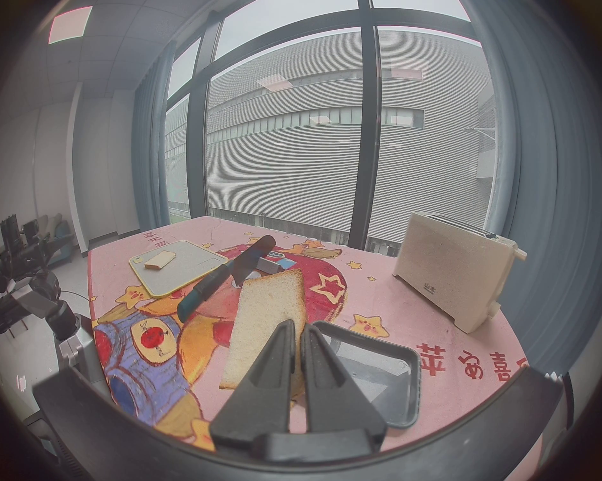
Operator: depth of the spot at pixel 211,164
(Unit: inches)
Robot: Around 53.4 in.
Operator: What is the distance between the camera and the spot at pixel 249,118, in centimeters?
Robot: Around 102.2 cm.
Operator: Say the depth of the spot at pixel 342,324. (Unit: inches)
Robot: Around 9.4 in.
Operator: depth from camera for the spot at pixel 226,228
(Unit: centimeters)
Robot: Around 65.3 cm.
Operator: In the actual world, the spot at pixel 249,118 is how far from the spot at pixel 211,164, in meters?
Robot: Around 0.601 m.
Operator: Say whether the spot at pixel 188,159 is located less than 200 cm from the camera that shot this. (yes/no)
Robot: Yes.
